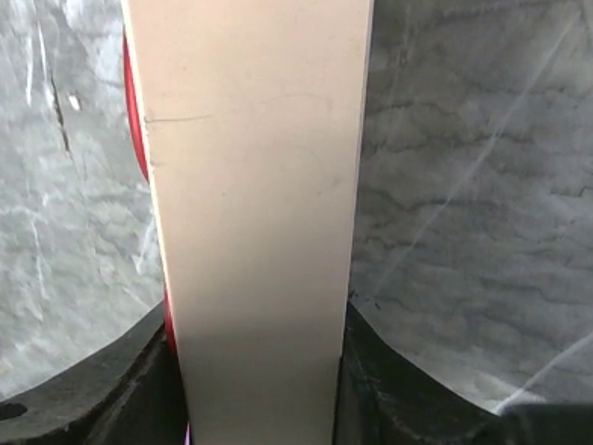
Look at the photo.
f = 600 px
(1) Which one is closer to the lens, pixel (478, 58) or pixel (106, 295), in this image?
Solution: Pixel (478, 58) is nearer.
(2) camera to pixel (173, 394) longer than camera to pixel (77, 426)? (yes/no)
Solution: yes
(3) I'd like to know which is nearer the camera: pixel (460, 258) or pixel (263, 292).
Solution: It looks like pixel (263, 292) is nearer.
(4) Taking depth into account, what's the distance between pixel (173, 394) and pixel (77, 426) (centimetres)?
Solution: 4.6 centimeters or so.
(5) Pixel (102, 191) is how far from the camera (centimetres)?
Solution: 18.5 centimeters, roughly.
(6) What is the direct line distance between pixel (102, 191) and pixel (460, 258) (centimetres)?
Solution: Looks like 11.4 centimeters.
